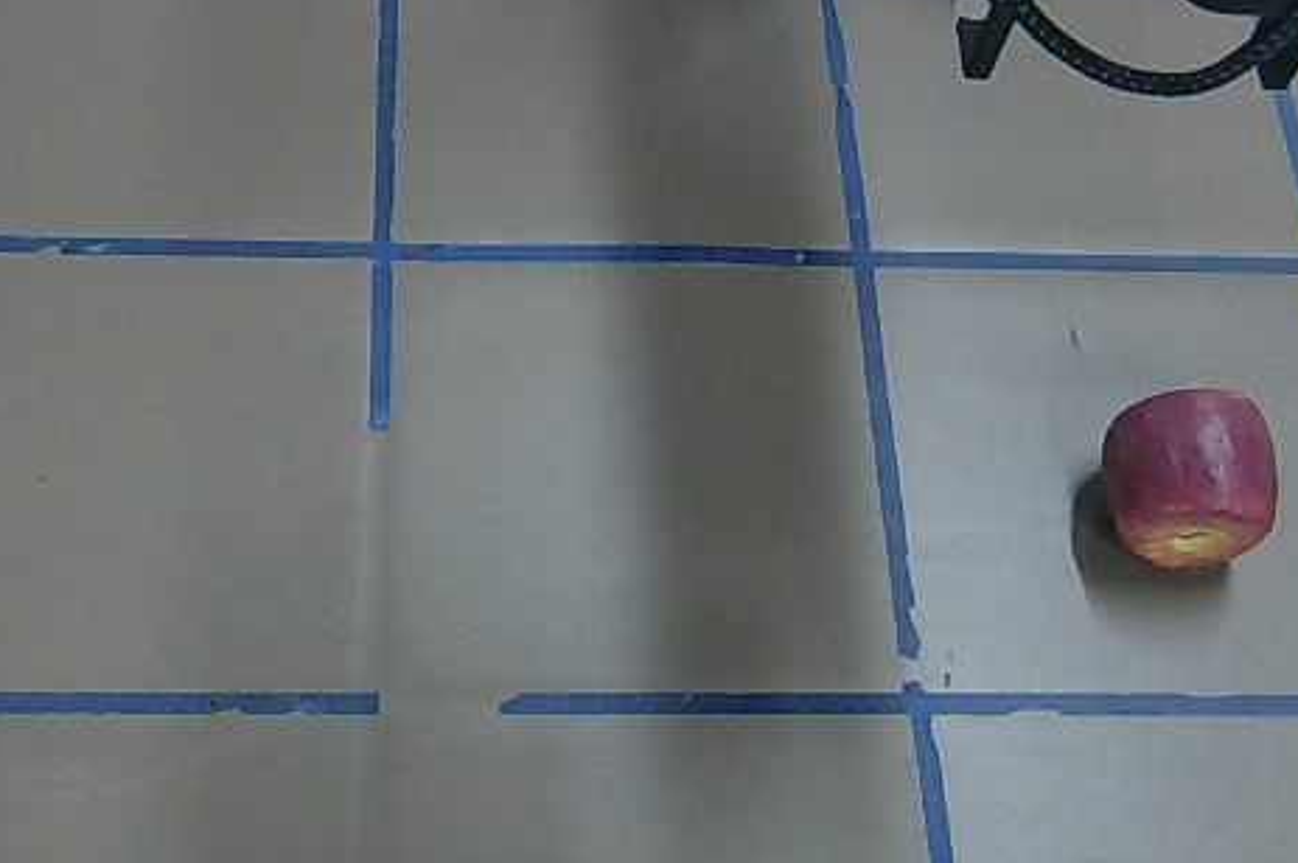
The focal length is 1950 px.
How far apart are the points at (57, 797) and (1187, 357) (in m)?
0.573
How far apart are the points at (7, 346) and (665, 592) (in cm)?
33.6
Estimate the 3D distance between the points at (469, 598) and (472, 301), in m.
0.158
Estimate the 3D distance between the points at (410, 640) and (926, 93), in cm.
41.4
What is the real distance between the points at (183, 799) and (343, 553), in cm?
13.2
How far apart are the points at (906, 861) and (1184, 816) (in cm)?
12.5
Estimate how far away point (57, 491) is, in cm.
90.1
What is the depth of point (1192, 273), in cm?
99.0
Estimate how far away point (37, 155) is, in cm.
99.1
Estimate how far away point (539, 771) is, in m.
0.841
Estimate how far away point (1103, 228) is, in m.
0.998
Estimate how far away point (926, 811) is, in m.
0.839
